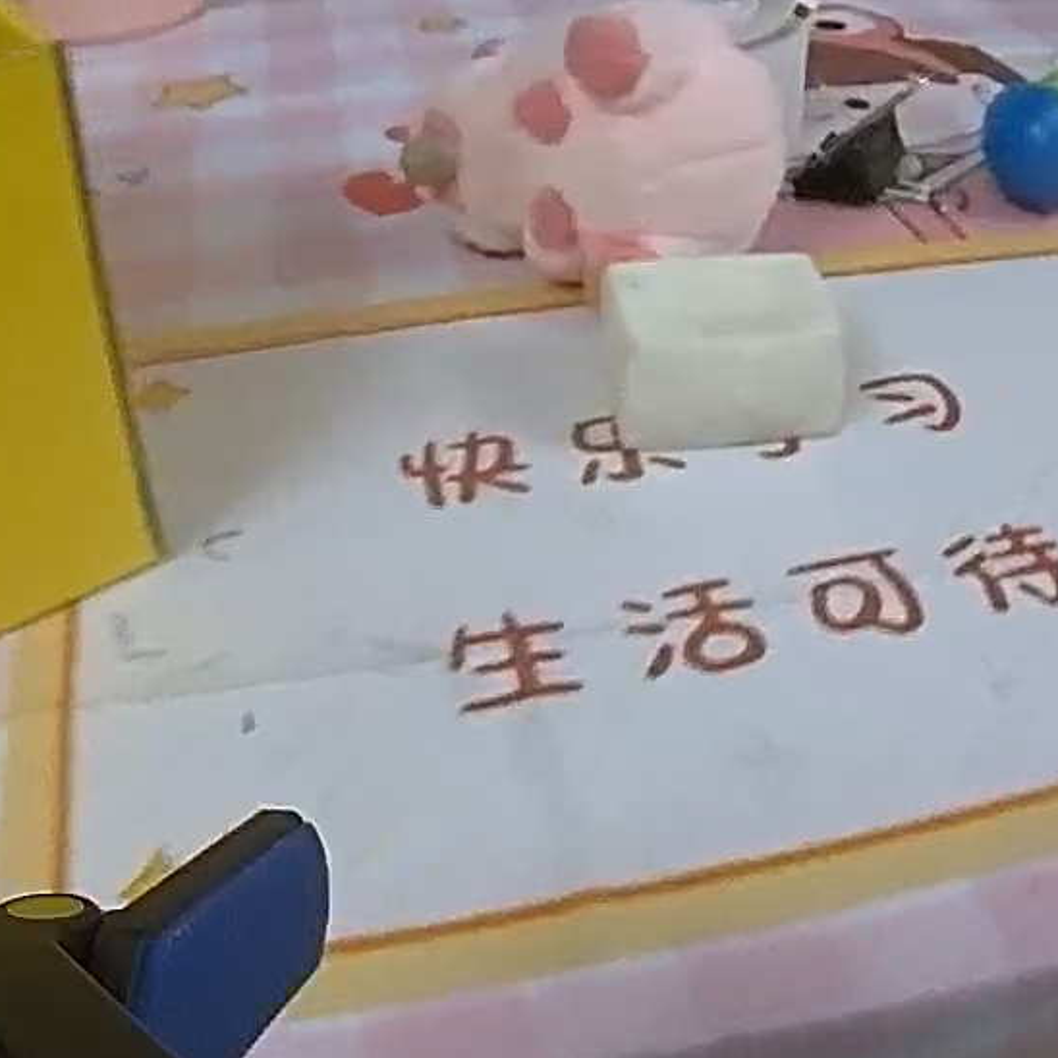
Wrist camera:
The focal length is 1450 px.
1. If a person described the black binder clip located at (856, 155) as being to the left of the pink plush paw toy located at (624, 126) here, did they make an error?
yes
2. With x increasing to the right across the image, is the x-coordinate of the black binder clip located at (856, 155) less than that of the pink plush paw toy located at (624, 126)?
no
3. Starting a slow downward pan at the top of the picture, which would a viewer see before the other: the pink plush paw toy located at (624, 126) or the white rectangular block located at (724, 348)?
the pink plush paw toy
